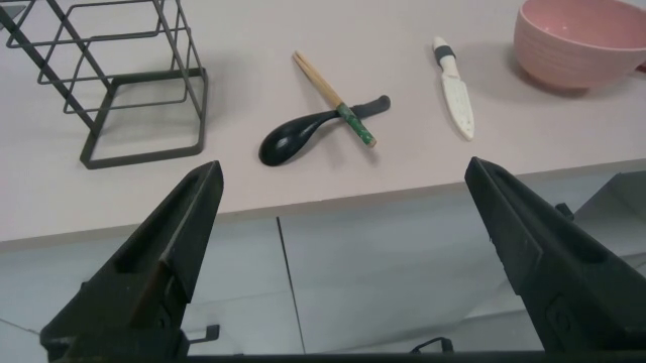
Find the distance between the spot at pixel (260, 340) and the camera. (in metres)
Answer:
Roughly 0.715 metres from the viewpoint.
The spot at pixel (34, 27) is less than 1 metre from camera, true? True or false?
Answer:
true
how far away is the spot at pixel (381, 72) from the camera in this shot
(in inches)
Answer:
The depth is 17.7 inches.
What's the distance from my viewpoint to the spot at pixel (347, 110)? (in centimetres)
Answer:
It's roughly 34.2 centimetres from the lens.
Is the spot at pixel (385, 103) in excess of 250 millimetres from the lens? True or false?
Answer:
true
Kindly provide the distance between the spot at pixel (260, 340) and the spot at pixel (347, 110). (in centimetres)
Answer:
About 58.2 centimetres, straight-line.
